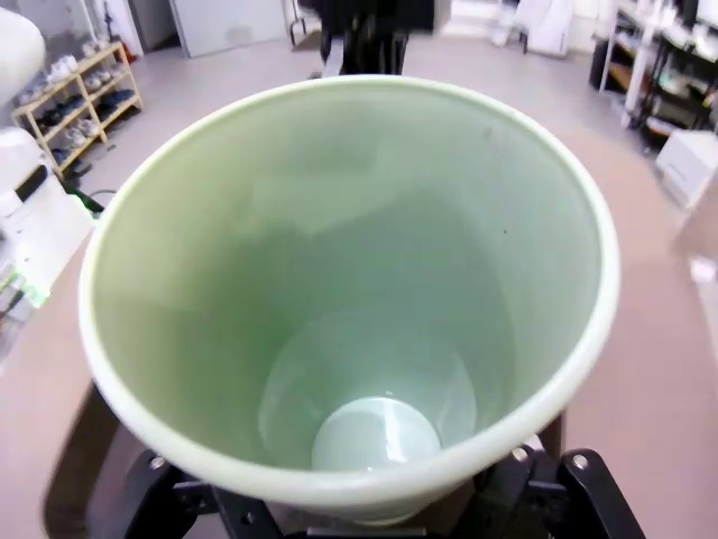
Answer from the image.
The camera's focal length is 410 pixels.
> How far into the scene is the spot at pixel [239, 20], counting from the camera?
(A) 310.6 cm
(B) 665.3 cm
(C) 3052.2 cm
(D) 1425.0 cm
(A) 310.6 cm
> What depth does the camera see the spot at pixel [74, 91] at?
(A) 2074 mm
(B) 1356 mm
(A) 2074 mm
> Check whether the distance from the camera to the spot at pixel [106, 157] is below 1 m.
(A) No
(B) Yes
(A) No
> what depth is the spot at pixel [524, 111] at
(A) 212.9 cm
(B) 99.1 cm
(A) 212.9 cm
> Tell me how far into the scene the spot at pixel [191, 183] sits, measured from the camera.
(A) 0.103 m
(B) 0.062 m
(A) 0.103 m
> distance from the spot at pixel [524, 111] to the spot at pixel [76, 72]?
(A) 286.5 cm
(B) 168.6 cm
(A) 286.5 cm
